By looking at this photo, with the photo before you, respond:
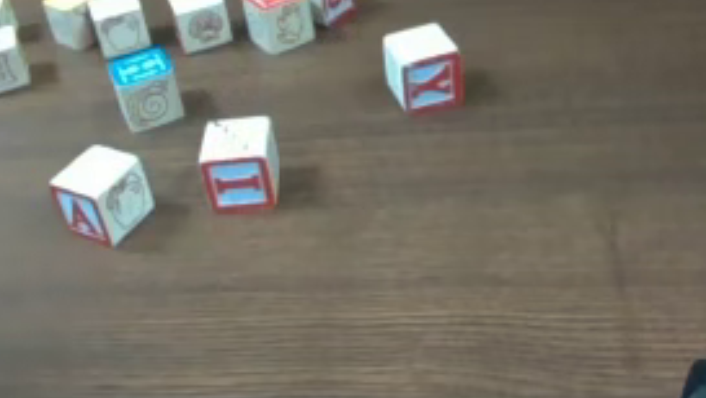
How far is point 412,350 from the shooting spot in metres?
0.307

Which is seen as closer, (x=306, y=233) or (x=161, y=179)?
(x=306, y=233)

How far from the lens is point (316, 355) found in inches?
12.16

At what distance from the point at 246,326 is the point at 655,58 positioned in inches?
9.69

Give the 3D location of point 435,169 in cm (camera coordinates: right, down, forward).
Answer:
(3.6, -1.4, 38.1)

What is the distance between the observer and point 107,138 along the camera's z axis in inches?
16.94

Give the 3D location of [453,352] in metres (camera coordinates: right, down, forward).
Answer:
(0.034, 0.052, 0.304)

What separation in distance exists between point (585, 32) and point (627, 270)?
0.175 m

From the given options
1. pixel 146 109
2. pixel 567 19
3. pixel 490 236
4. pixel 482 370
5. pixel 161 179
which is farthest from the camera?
pixel 567 19

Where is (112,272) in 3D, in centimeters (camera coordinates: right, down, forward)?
(-10.2, 3.1, 35.3)

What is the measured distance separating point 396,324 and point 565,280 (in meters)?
0.064

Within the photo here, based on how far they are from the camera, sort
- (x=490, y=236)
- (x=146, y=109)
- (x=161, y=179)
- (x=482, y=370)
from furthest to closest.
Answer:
(x=146, y=109)
(x=161, y=179)
(x=490, y=236)
(x=482, y=370)

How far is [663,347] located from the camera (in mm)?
296

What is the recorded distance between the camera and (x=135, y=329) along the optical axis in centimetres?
32.8

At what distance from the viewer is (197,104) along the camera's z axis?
17.59 inches

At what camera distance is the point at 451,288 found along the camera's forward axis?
0.326m

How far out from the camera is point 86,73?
1.599 ft

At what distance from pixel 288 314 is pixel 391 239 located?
5.5 centimetres

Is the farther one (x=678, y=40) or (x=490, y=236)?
(x=678, y=40)

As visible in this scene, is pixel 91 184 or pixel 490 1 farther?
pixel 490 1

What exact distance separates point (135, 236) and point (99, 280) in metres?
0.028

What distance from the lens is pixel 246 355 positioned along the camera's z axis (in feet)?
1.024

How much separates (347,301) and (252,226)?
0.205 feet
